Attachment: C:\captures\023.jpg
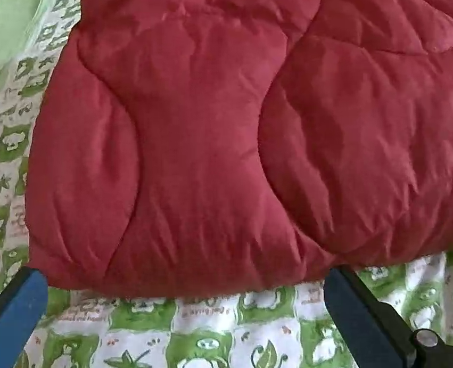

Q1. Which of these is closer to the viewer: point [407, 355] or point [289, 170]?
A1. point [407, 355]

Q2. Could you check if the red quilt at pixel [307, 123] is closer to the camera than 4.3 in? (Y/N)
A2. N

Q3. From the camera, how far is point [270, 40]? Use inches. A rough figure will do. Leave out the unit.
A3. 7

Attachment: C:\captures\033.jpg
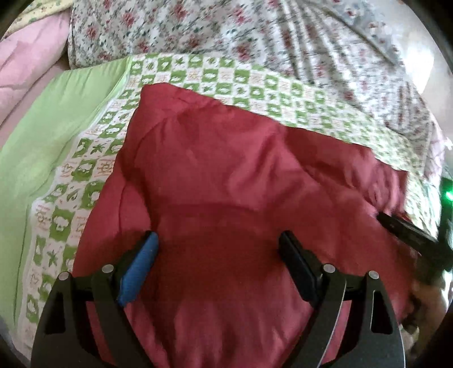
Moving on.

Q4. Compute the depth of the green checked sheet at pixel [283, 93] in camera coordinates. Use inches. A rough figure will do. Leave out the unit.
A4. 15

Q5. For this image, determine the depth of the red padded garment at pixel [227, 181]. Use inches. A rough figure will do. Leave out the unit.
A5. 5

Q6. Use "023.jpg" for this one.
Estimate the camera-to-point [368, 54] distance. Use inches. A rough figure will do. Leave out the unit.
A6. 6

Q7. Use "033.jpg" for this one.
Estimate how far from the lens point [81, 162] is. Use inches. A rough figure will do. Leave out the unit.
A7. 8

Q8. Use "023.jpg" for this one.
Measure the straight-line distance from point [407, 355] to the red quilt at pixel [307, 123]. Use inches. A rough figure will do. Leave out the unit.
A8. 5

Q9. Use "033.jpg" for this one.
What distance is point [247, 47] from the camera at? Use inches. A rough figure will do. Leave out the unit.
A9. 14

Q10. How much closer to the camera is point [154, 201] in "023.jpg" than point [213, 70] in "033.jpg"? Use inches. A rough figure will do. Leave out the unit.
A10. 9

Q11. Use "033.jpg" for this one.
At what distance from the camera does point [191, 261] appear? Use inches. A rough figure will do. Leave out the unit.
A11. 4

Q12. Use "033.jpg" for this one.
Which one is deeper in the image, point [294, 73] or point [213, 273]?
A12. point [294, 73]

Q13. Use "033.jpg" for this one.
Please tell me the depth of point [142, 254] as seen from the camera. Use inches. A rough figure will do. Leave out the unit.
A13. 3

